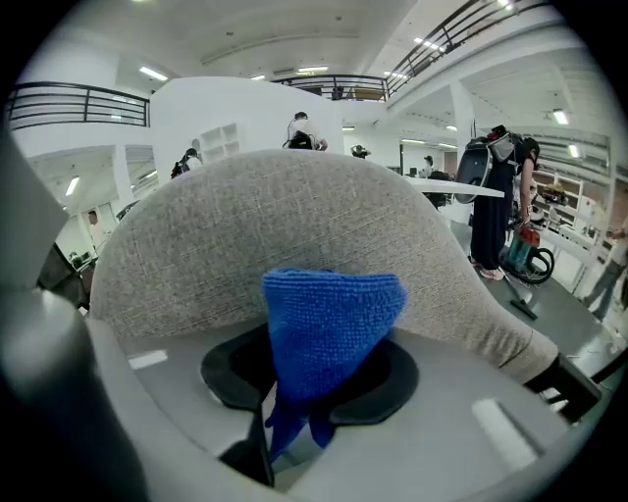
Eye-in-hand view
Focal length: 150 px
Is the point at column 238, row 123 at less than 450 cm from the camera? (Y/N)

Y

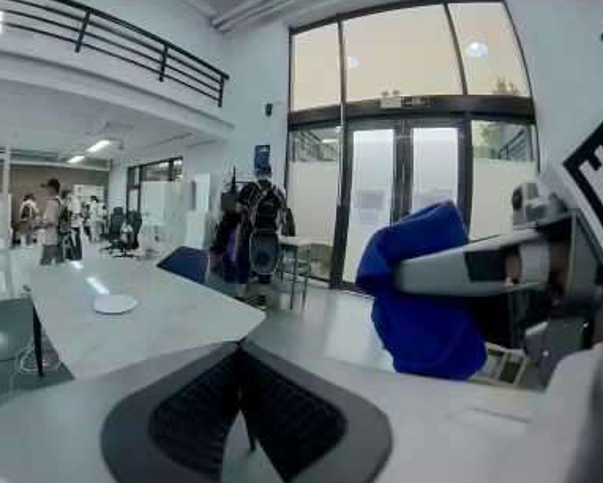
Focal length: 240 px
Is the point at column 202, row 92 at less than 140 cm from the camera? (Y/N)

N

